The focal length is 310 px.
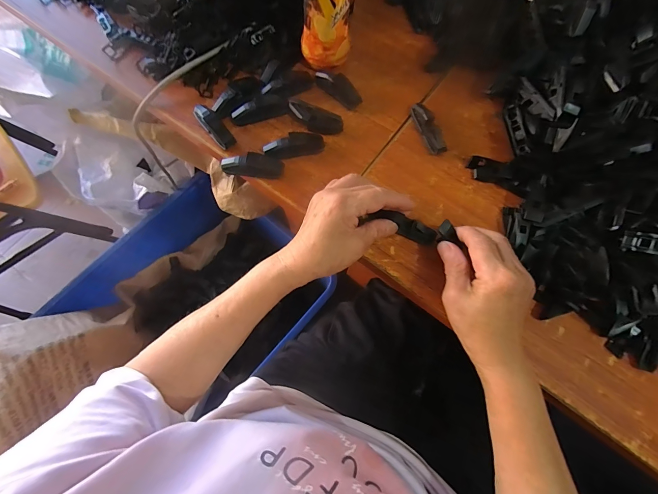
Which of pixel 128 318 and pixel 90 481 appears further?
pixel 128 318

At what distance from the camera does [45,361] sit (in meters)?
0.55

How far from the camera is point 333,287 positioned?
0.64 meters

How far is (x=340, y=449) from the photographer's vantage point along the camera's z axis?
11.16 inches

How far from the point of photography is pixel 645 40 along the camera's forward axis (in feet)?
1.06

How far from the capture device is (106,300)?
28.68 inches

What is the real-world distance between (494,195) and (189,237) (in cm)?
72.4

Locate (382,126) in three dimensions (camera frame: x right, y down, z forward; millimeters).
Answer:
(70, -156, 407)

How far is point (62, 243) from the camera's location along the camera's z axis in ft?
3.28

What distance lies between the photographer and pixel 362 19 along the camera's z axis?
466 millimetres

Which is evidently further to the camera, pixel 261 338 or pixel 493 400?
pixel 261 338

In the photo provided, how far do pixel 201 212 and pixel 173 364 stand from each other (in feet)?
1.83

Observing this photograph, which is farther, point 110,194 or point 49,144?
point 49,144

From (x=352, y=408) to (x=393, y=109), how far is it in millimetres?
380

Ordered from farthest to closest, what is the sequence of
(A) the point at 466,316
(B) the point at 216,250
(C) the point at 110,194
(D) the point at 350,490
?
(B) the point at 216,250, (C) the point at 110,194, (A) the point at 466,316, (D) the point at 350,490

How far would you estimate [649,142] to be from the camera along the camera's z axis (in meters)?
0.32

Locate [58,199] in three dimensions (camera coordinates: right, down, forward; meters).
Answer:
(-0.869, -0.151, 1.007)

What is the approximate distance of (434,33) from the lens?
454mm

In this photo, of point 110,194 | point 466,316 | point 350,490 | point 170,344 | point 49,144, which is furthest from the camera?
point 49,144

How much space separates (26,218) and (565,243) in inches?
39.05

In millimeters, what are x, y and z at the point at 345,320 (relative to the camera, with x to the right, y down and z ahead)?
(23, 100, 427)

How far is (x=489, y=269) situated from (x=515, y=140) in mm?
205

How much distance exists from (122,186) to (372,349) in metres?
0.71
